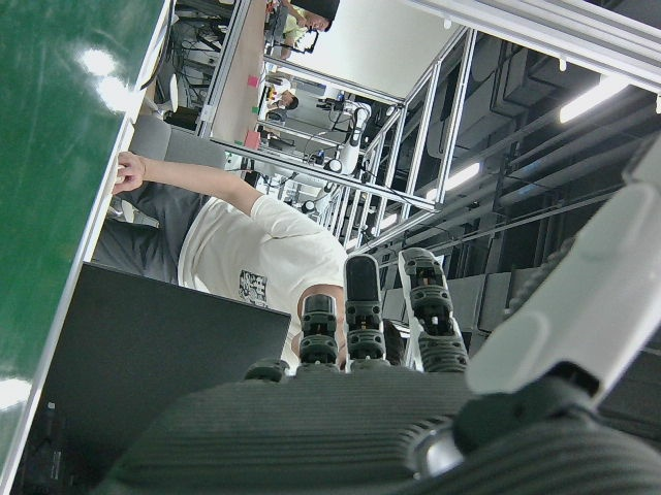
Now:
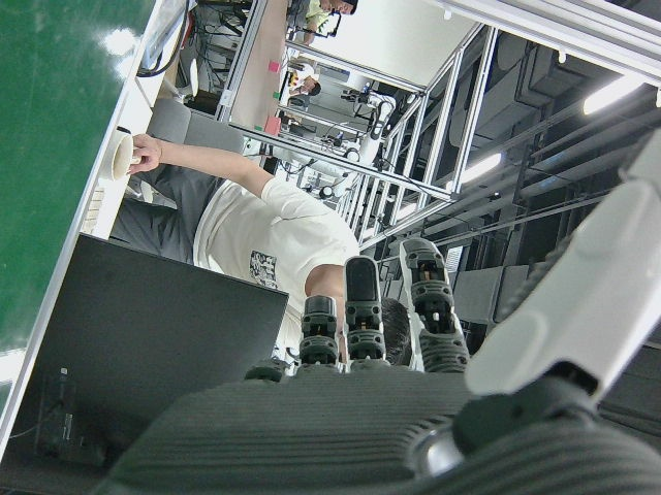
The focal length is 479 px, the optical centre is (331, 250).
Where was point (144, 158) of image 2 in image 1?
[127, 177]
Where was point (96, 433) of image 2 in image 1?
[87, 471]
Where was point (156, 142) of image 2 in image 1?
[139, 160]
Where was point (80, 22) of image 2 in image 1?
[89, 24]
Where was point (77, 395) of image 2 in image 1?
[67, 431]
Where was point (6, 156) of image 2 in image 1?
[9, 180]
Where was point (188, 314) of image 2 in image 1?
[185, 339]
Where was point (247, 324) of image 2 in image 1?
[248, 348]
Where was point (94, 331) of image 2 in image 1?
[84, 362]
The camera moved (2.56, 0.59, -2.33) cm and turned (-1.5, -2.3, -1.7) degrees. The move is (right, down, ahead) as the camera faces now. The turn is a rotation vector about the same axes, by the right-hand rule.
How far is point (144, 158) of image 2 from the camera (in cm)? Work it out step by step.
In image 1: (127, 177)
Lens distortion: small
With the camera's turn undone = (127, 177) rotated by (1.5, 2.3, 1.7) degrees = (151, 160)
Parallax in x = 151 - 144 = 7 px, too small to triangulate
Estimated depth ≈ 104.5 cm
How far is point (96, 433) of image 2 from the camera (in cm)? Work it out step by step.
In image 1: (87, 471)
Lens distortion: small
With the camera's turn undone = (87, 471) rotated by (1.5, 2.3, 1.7) degrees = (107, 445)
Parallax in y = 445 - 433 = 12 px
Pixels from centre = 445 - 250 = 195 px
Depth = (focal length * move down - pixels from centre * move ahead) / parallax = (479 * 0.59 - 195 * (-2.33)) / 12 = (282.61 - (-454.35)) / 12 = 736.96 / 12 = 61.4 cm
